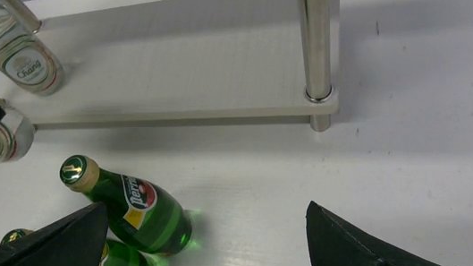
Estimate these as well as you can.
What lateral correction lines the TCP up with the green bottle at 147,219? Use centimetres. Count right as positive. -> -6.1
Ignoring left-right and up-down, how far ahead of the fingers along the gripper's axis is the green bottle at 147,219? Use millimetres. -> 94
